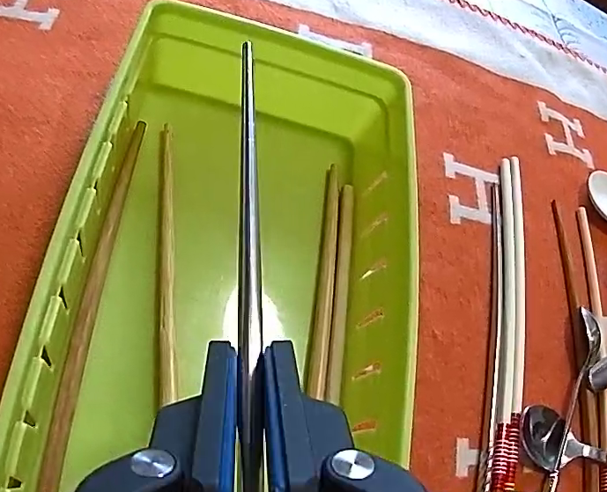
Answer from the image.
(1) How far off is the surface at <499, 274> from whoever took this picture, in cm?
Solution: Roughly 25.7 cm.
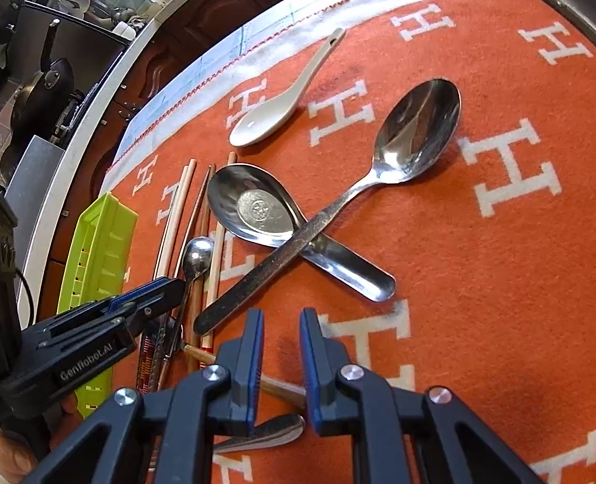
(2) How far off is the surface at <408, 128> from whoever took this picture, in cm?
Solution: Roughly 12.8 cm.
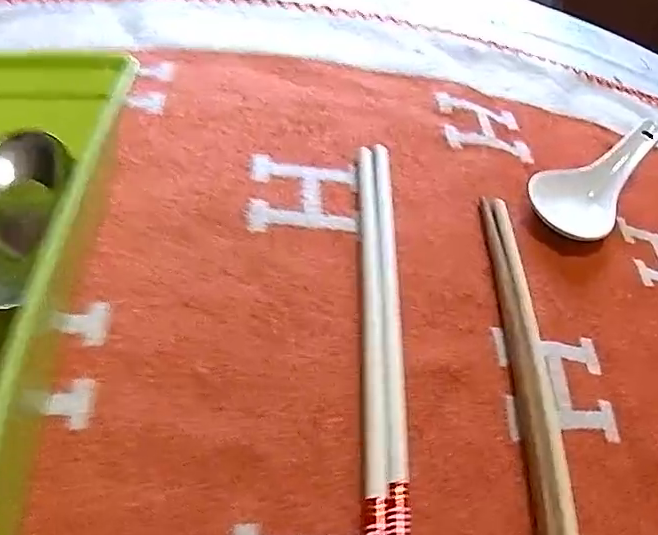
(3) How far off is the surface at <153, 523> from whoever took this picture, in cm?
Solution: Roughly 14.2 cm.
